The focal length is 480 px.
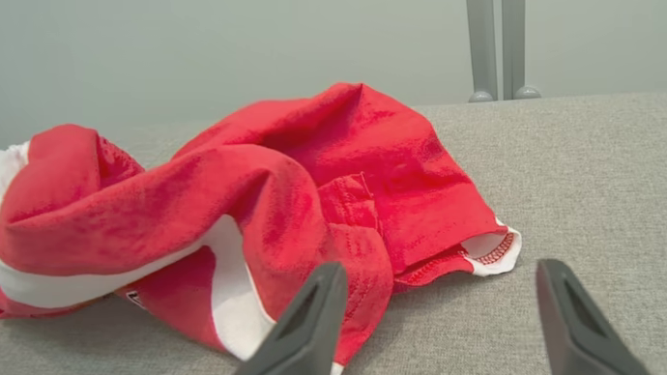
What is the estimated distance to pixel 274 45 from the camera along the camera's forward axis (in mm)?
777

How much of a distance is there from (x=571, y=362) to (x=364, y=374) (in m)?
0.137

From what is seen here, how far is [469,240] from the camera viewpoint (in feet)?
0.740

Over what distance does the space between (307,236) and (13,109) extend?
1.009m

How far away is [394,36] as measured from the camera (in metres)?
0.712

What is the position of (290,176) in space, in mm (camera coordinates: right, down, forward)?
(-17, -4, 204)

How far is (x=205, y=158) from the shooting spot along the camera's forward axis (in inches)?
8.30

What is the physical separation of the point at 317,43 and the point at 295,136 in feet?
1.664

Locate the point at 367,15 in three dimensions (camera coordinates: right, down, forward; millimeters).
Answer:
(52, -243, 707)

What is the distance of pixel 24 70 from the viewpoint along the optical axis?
3.097ft

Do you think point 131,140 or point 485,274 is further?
point 131,140

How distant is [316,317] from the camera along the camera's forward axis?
91 mm

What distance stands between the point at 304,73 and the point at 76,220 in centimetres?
60.9

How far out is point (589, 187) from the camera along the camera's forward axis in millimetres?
262

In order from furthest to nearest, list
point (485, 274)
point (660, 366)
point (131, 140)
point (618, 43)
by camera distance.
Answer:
point (618, 43) > point (131, 140) > point (485, 274) > point (660, 366)

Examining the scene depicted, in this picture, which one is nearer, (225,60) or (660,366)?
(660,366)

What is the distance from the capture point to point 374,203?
0.264 meters

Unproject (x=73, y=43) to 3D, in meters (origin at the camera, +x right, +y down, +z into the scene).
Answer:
(-0.416, -0.231, 0.883)

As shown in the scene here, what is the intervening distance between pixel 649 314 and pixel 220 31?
737 millimetres

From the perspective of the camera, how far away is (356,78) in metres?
0.766

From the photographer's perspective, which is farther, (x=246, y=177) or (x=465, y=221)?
(x=465, y=221)

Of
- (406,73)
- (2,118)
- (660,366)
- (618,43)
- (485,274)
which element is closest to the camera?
(660,366)

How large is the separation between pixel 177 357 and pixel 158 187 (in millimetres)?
85
